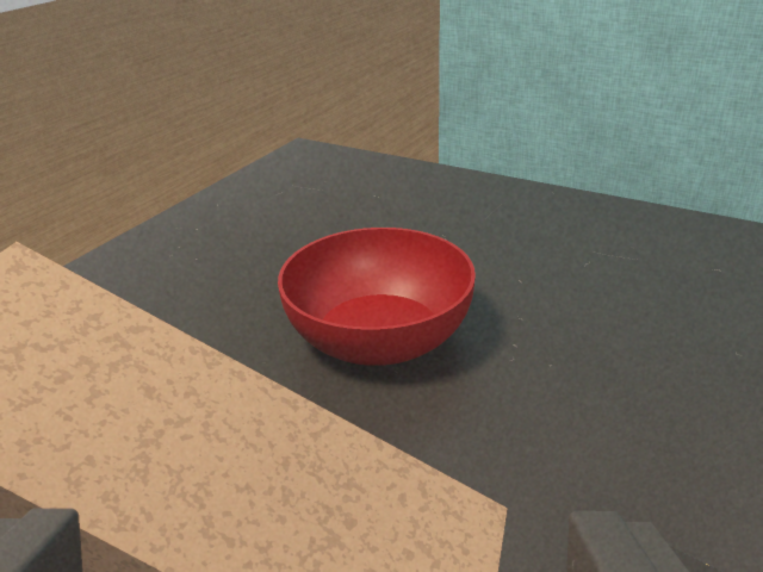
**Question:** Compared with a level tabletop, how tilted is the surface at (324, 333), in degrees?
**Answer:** 85°

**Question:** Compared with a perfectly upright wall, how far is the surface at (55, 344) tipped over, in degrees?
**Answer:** 63°

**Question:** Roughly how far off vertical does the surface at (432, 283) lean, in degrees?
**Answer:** 37°

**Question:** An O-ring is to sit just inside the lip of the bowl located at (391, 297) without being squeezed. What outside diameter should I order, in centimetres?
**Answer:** 9cm

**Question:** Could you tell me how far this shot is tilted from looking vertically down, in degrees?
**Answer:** 58°

